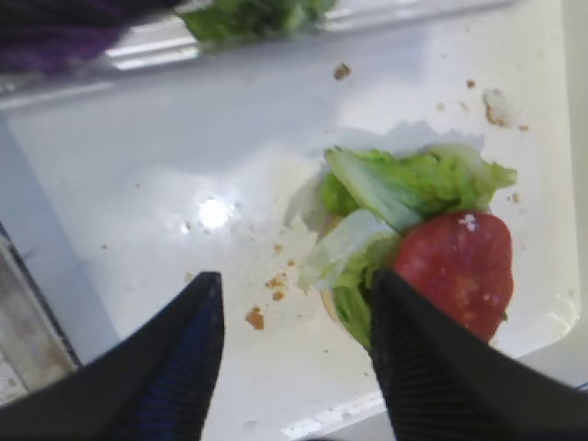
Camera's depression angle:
66 degrees
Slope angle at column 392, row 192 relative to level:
43 degrees
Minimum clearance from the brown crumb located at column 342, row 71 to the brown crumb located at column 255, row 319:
11.0 cm
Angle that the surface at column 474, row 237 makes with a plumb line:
69 degrees
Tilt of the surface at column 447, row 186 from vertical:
73 degrees
